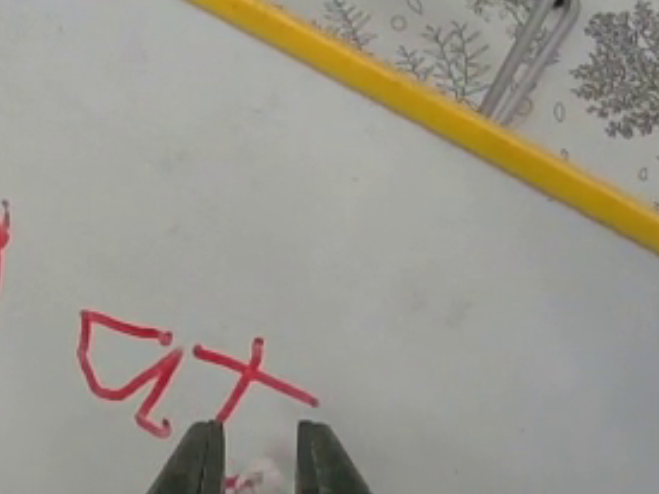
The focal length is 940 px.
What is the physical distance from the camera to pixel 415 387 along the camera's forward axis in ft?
0.63

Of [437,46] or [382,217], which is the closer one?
[382,217]

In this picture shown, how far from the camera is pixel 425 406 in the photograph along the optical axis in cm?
19.2

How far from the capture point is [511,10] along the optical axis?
1.294 ft

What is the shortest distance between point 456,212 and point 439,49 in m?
0.22

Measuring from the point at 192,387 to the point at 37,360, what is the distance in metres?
0.04

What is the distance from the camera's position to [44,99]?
0.19 meters

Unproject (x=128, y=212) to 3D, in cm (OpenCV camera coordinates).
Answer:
(-4.2, -0.7, 19.6)

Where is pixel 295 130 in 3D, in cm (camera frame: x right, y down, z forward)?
(-0.7, -2.2, 18.3)

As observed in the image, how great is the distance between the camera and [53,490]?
0.722ft

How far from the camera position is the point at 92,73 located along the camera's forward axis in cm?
18.9

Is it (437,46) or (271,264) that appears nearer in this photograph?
(271,264)

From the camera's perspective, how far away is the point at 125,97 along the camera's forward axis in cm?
18.9

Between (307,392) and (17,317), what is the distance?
6.9cm

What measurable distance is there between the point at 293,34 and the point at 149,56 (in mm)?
29

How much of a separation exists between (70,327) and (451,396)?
0.279ft

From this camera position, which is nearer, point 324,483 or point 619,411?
point 324,483

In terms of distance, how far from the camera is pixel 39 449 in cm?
21.8

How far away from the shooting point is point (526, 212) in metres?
0.18

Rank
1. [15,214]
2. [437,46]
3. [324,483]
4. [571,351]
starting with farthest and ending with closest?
1. [437,46]
2. [15,214]
3. [571,351]
4. [324,483]

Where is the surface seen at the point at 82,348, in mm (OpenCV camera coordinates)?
(-56, 23, 208)

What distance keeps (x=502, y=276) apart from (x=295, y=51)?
5.7 cm

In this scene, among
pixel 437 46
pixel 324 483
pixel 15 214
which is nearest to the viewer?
pixel 324 483
